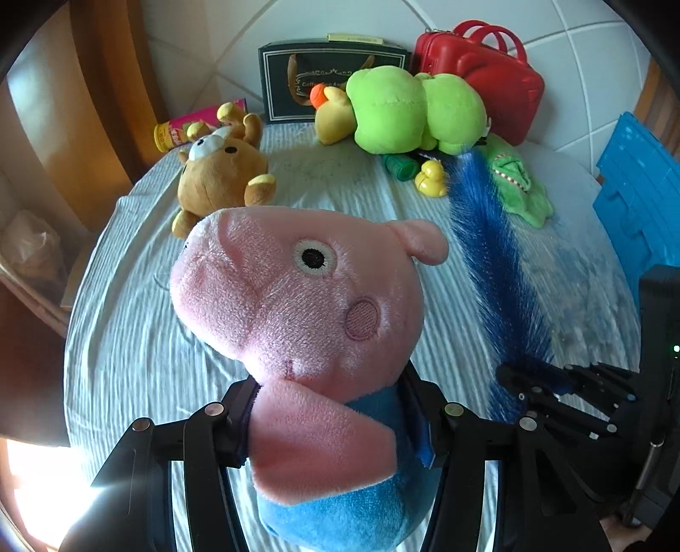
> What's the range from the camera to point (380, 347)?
8.5 cm
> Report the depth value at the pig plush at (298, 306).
7.8 cm
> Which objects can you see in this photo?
There is a pink pig plush in blue, a brown plush, green plush toys, a small yellow toy, a blue bristly brush, a dark box with a handle, a red case, a pink and yellow tube, a blue plastic crate and black grippers.
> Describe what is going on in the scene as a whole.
A black gripper is holding a plush character up close to the camera, above a surface covered with pale striped cloth. Another black gripper at the right is by a blue bristly brush. More soft toys, a box and a case are gathered toward the back, near a tiled wall.
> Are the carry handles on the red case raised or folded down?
Raised
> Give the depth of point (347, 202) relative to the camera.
33.9 cm
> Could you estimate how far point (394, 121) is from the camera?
27.0 cm
